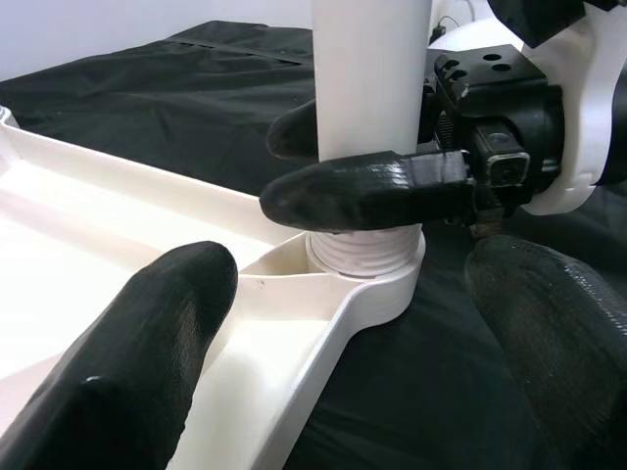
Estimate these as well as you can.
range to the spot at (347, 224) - 13.0 cm.
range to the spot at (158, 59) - 52.3 cm.
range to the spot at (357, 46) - 11.9 cm.
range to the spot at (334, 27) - 11.9 cm.
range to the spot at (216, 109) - 39.2 cm.
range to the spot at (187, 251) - 8.8 cm.
